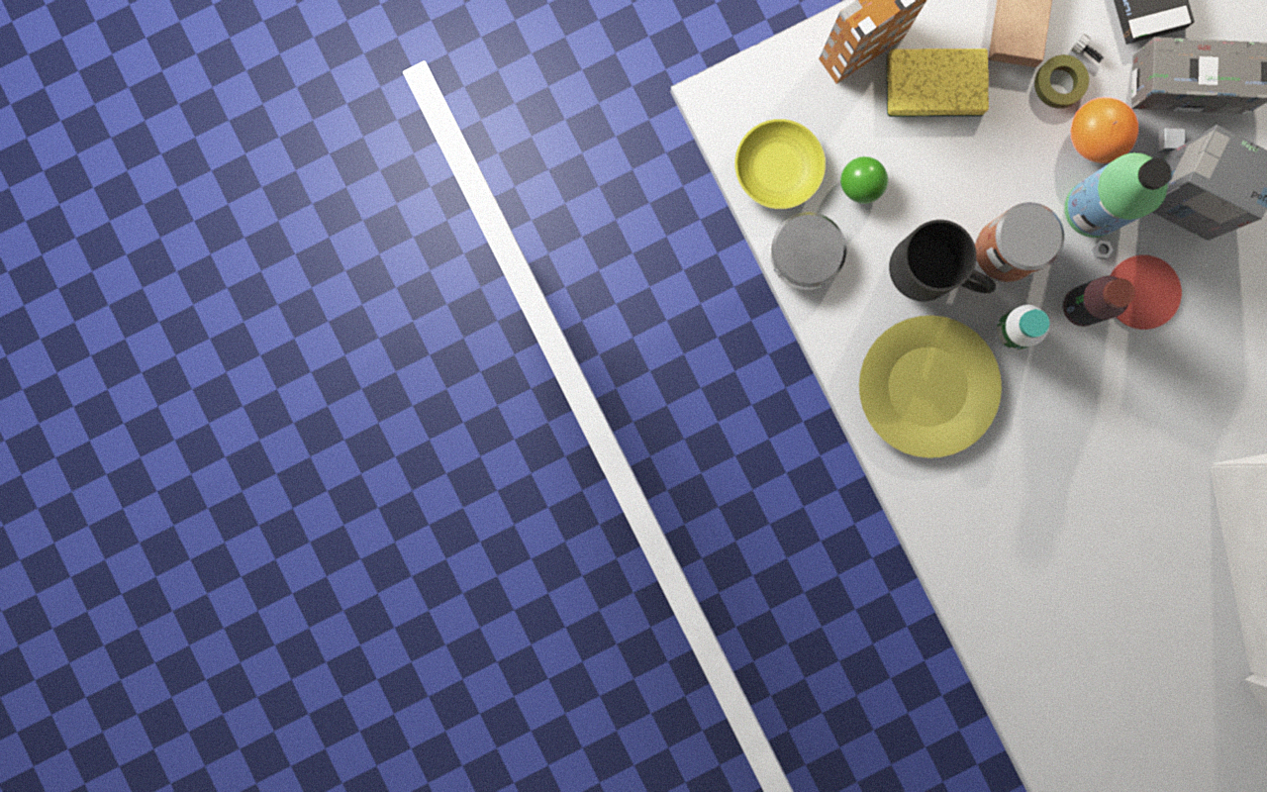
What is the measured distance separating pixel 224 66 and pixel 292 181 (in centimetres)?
21.3

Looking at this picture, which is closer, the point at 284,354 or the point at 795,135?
the point at 795,135

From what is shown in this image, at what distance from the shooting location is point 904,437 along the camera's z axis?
173.5 cm

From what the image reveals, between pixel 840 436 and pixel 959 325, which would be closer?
pixel 959 325

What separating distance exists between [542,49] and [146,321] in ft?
2.467

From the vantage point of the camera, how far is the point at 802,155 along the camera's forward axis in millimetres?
1757

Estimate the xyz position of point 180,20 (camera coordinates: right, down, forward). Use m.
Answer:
(-0.714, -0.593, 2.426)

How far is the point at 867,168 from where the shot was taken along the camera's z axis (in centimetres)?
170.8

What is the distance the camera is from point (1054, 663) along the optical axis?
173.4 cm

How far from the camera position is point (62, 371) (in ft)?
7.872

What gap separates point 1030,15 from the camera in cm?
173.7

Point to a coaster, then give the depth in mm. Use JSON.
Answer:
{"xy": [1150, 291], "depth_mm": 1750}

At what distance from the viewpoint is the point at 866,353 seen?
1.736 metres

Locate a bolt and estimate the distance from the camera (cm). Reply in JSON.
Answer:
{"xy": [1086, 49], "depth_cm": 175.2}

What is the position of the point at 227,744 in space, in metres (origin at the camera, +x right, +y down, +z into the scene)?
(-0.627, 0.538, 2.372)

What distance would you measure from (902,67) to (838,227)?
0.646 feet

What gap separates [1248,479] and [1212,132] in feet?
1.214

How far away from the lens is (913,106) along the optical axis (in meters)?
1.739
